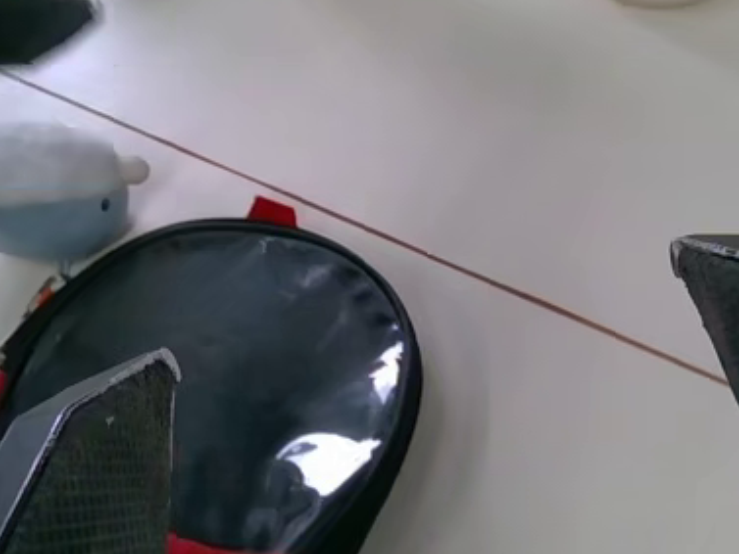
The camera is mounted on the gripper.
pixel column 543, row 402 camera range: 33 cm
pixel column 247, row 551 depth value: 27 cm
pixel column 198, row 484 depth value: 28 cm
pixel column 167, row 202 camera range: 42 cm
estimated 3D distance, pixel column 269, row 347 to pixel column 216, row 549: 9 cm
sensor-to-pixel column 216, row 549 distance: 27 cm
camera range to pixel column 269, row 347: 33 cm
